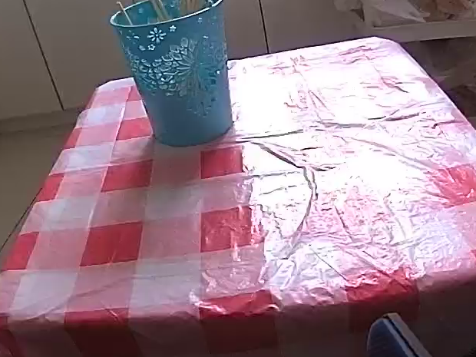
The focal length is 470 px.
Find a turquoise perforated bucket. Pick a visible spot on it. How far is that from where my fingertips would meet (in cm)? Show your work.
Where the fingertips would meet: pixel (181, 322), depth ~ 12.9 cm
Turquoise perforated bucket: pixel (181, 71), depth ~ 50.1 cm
Forward = object depth - fingertip depth = 50.1 - 12.9 = 37.2 cm
Right of the fingertips ~ 0.3 cm
Down from the fingertips ~ -16.8 cm
Distance = sqrt(forward**2 + right**2 + down**2) = sqrt(37.2**2 + 0.3**2 + (-16.8)**2) = 40.8 cm
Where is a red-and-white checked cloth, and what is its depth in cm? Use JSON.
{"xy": [267, 216], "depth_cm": 42.5}
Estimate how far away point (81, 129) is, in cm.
66.0
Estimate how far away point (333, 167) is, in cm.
46.1
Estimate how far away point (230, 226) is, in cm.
42.8
